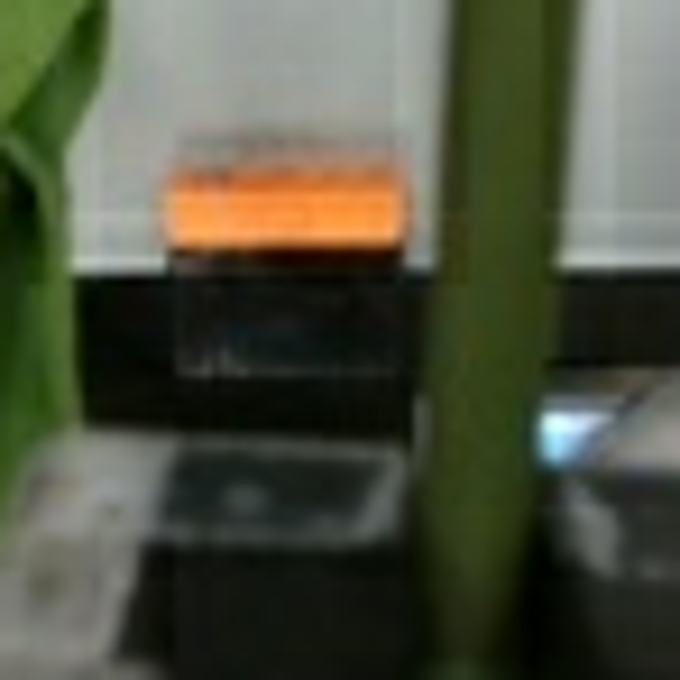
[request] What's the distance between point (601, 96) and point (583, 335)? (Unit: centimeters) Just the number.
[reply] 77.7
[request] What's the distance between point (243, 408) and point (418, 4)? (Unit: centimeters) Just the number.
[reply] 126.3
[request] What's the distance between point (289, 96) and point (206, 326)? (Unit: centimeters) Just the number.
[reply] 6.1
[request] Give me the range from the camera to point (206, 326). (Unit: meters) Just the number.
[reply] 0.351
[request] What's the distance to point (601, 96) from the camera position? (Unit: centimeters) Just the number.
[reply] 33.6
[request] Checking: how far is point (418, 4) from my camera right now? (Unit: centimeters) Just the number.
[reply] 32.8
